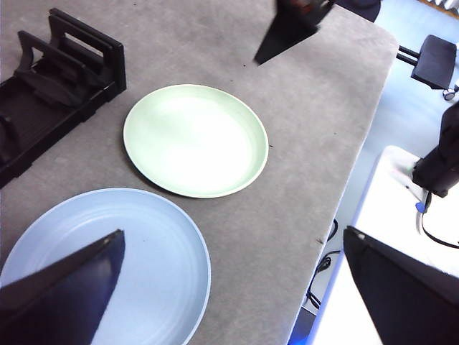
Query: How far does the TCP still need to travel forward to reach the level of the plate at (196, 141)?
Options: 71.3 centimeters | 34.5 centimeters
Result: 34.5 centimeters
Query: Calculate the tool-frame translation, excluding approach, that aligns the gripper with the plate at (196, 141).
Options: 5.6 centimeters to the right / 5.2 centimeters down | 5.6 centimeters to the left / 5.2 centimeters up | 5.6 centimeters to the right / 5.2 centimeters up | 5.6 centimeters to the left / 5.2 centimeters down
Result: 5.6 centimeters to the left / 5.2 centimeters down
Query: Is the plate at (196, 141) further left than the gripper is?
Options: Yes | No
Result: Yes
